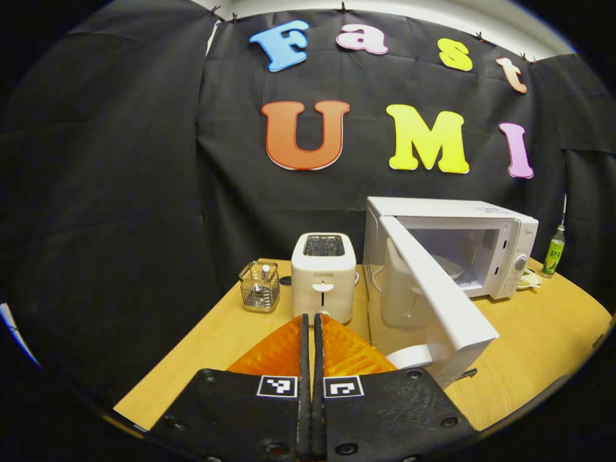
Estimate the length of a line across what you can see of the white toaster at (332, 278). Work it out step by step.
Real size ≈ 11.7 cm
Edges: (291, 278), (358, 278)
Apparent size = 358 - 291 = 67 px
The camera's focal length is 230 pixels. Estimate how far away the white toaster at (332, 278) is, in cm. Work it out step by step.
Depth = focal length × real size / apparent size = 230 × 11.7 / 67 = 40.2 cm
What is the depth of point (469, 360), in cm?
8.7
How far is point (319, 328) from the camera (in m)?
0.123
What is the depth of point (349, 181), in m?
0.755
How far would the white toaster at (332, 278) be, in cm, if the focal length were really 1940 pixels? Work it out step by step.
Depth = focal length × real size / apparent size = 1940 × 11.7 / 67 = 338.8 cm
